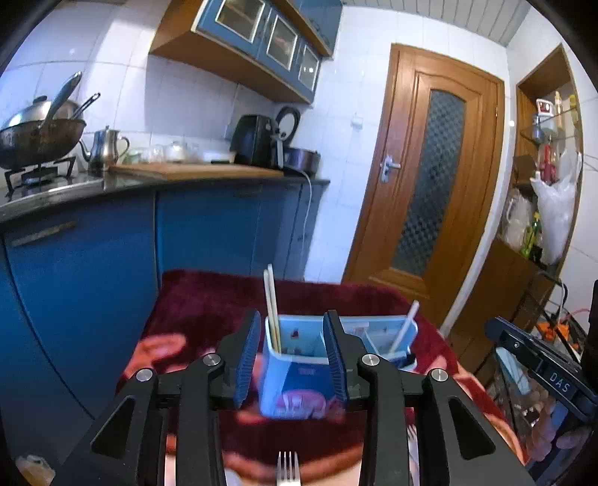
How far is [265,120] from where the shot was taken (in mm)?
1007

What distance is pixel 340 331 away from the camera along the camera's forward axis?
0.321 ft

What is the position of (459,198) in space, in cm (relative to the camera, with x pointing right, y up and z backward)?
(105.9, 36.8, -116.5)

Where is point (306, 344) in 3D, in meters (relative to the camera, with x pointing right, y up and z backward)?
(0.015, -0.103, -0.257)

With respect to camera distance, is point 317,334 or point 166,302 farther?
point 166,302

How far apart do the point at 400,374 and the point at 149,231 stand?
1.845 ft

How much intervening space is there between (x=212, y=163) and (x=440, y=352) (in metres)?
0.99

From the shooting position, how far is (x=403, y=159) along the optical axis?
1.25 m

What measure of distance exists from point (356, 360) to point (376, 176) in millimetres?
1478

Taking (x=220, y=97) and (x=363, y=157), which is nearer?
(x=220, y=97)

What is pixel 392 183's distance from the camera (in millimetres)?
1321

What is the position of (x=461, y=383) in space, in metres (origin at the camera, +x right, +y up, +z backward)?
(0.302, -0.229, -0.285)

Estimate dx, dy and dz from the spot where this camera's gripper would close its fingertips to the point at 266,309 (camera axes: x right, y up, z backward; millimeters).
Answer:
(-51, -65, -292)

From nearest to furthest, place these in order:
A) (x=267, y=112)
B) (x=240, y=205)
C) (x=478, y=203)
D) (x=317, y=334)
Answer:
(x=317, y=334), (x=240, y=205), (x=478, y=203), (x=267, y=112)

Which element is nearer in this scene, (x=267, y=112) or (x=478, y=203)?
(x=478, y=203)

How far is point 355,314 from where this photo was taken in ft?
1.51

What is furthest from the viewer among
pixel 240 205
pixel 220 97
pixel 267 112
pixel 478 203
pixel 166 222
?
pixel 267 112

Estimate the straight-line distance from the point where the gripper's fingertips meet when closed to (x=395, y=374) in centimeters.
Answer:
7.3

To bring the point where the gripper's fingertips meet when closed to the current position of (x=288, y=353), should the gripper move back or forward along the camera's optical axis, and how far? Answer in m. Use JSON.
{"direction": "forward", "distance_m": 0.127}

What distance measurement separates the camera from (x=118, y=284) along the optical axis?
16.50 inches

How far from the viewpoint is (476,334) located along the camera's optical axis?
3.111ft

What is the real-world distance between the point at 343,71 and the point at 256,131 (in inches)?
35.00

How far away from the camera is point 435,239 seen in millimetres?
1315

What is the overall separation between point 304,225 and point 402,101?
3.515 feet

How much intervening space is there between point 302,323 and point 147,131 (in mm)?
1024

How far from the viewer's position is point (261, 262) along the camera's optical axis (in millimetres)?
1068

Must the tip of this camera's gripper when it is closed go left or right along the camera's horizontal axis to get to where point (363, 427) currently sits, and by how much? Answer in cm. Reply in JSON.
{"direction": "right", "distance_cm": 8.7}
